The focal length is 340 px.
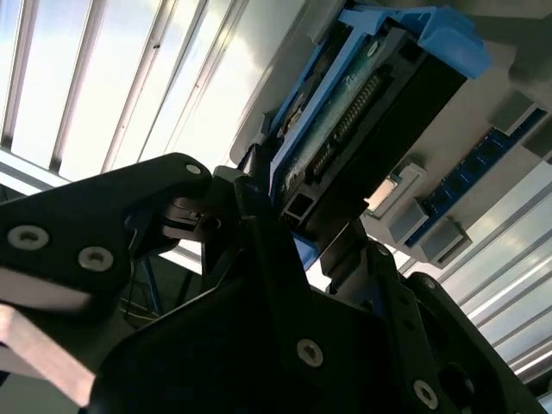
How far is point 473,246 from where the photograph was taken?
310mm

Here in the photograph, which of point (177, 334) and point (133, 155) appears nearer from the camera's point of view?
point (177, 334)

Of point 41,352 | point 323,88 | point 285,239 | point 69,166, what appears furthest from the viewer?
point 69,166

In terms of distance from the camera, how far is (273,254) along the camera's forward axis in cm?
8.8

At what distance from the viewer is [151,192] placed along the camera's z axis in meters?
0.092

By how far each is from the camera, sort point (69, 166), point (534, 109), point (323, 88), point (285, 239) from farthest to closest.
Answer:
point (69, 166), point (534, 109), point (323, 88), point (285, 239)

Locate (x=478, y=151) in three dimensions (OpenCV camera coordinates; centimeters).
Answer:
(14.9, -3.9, 24.7)

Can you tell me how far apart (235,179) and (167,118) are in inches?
6.49

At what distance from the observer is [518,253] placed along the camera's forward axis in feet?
1.024

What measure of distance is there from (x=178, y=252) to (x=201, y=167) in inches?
9.22

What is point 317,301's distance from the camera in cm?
8.9

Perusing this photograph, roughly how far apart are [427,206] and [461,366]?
0.196 metres

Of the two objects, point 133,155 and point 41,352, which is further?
point 133,155

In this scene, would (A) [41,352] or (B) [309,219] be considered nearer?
(A) [41,352]

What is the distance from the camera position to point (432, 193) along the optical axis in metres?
0.271

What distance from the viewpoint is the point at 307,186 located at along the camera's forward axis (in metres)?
0.110

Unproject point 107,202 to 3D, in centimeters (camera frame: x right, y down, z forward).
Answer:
(-4.1, -0.1, 8.2)

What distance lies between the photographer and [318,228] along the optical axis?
117 millimetres

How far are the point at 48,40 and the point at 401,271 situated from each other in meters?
0.348

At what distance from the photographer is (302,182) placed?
0.110 metres

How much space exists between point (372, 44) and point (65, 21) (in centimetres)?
21.9

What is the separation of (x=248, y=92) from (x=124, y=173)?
17.2 cm

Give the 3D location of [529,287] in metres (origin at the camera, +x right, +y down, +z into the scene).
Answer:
(0.251, 0.082, 0.333)
